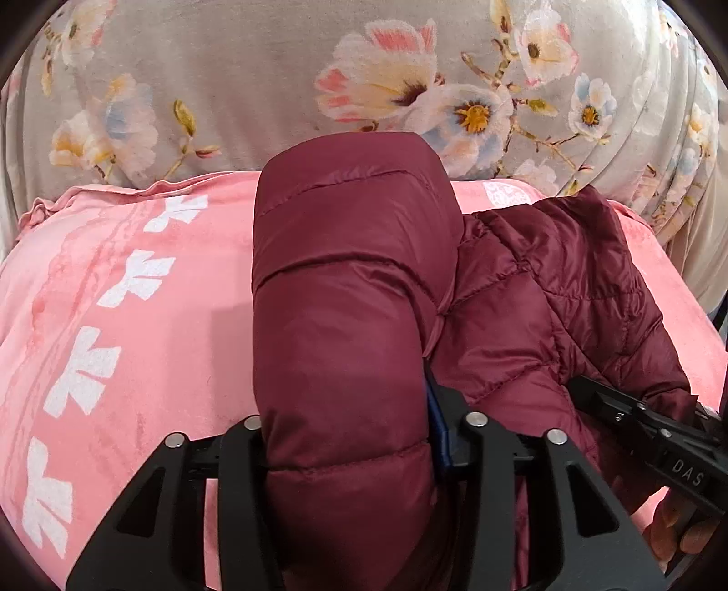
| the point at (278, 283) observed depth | 0.089 m. |
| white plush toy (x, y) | Not in view. |
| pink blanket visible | Yes. |
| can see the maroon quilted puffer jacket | Yes. |
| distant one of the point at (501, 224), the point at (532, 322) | The point at (501, 224). |
